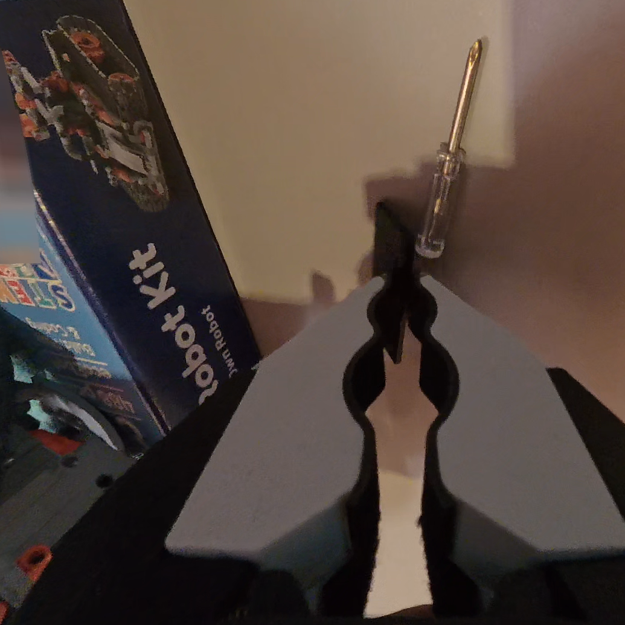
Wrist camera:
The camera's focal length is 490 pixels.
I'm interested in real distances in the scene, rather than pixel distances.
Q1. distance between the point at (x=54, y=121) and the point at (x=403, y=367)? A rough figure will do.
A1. 5in

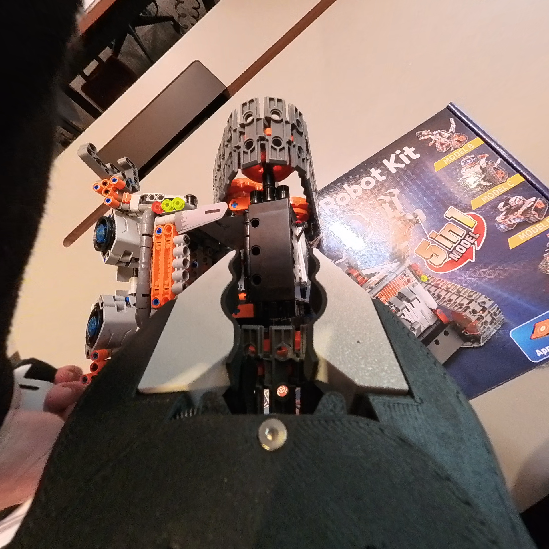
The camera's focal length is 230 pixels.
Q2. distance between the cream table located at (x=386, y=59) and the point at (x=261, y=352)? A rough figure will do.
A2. 16in

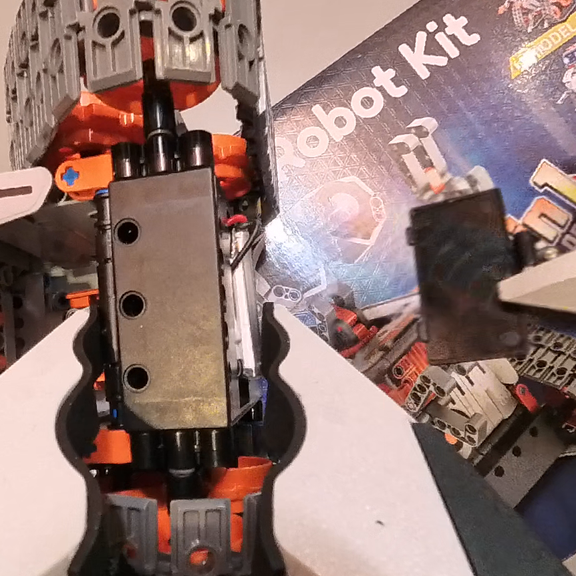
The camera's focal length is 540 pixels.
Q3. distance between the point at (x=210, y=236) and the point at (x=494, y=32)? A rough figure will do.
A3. 8in

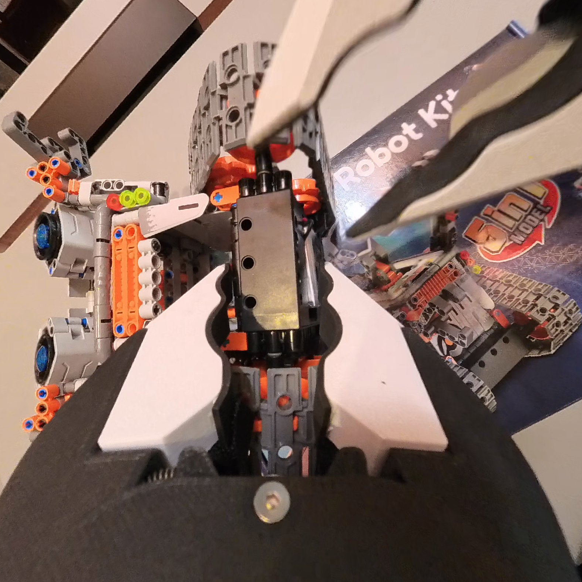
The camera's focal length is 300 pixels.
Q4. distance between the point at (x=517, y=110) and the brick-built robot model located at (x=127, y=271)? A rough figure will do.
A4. 6in

